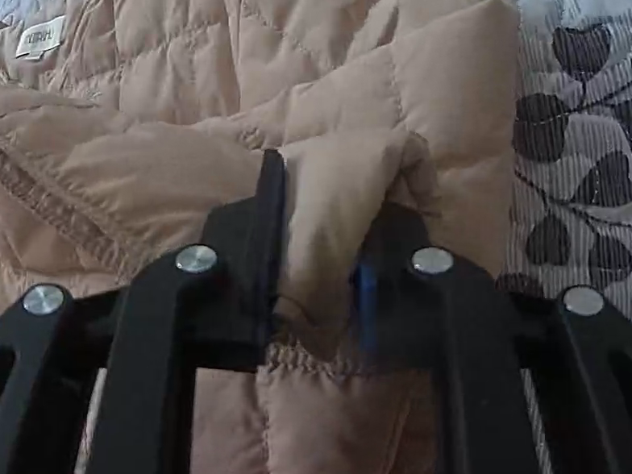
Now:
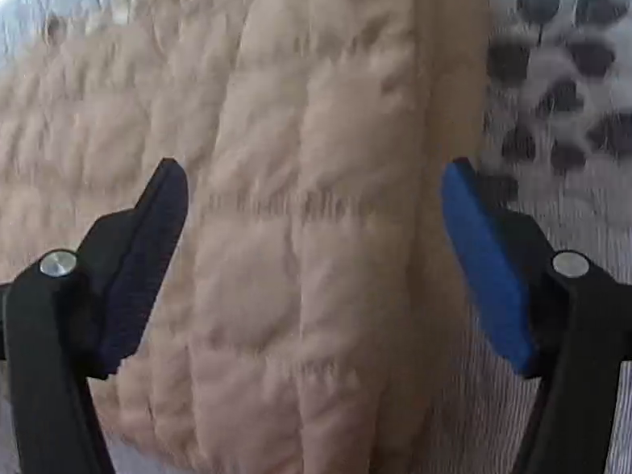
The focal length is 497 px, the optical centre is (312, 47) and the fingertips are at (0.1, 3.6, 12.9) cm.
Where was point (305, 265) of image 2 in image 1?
[272, 422]
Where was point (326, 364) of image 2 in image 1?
out of view
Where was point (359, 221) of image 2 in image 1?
[338, 382]
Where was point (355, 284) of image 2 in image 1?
[332, 454]
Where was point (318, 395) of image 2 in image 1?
out of view
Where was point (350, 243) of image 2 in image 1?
[327, 410]
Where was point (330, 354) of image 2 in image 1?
out of view
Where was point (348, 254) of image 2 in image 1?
[325, 421]
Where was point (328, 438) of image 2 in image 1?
out of view
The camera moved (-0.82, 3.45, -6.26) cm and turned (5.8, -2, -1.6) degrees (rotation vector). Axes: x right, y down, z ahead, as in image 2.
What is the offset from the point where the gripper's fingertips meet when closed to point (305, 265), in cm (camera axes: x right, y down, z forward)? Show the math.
Same point in image 1: (272, 422)
Lens distortion: too large to triangulate
Depth ≈ 16.0 cm
Right of the camera ≈ -0.2 cm
Down from the camera ≈ 7.5 cm
Offset = (right, down, depth) - fingertips = (-0.2, 7.5, 16.0) - (0.1, 3.6, 12.9) = (-0.3, 3.9, 3.1) cm
Between the fingers? no
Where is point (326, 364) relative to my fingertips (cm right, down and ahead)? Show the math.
Same point in image 1: out of view, so can't triangulate
Depth ≈ 14.0 cm
Right of the camera ≈ 0.5 cm
Down from the camera ≈ 10.5 cm
Offset = (right, down, depth) - fingertips = (0.5, 10.5, 14.0) - (0.1, 3.6, 12.9) = (0.4, 6.9, 1.1) cm
Between the fingers? no
